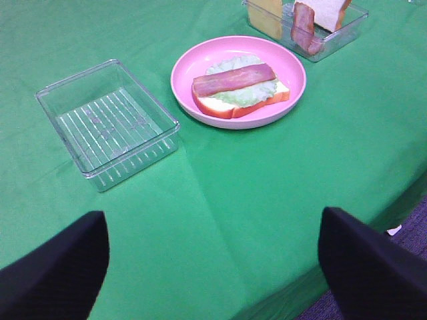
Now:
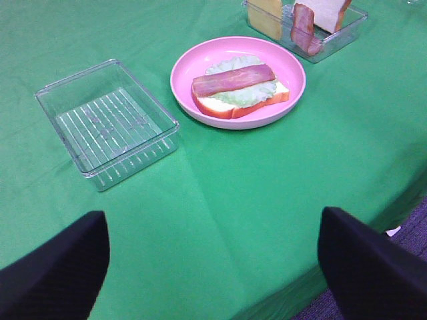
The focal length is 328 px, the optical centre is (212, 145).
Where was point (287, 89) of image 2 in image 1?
[287, 89]
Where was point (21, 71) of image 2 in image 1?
[21, 71]
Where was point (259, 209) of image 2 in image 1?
[259, 209]
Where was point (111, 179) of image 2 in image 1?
[112, 179]
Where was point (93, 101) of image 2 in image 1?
[94, 101]
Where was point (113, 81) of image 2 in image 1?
[113, 81]
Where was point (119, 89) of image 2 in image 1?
[120, 89]
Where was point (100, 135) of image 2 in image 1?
[101, 135]
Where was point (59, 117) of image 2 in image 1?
[59, 117]
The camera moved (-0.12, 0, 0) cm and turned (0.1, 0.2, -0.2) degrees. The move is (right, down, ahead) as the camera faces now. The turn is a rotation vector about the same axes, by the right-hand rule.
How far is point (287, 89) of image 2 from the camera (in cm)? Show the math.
Same point in image 1: (287, 89)
Lens distortion: small
Corrected for the turn = (287, 89) rotated by (-0.1, -0.2, 0.2) degrees = (286, 90)
Shift in x = 286 - 287 = -1 px, too small to triangulate
Depth: about 50.6 cm
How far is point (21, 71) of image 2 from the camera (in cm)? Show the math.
Same point in image 1: (21, 71)
Lens distortion: small
Corrected for the turn = (21, 71) rotated by (-0.1, -0.2, 0.2) degrees = (20, 71)
Shift in x = 20 - 21 = -1 px, too small to triangulate
Depth: about 59.7 cm
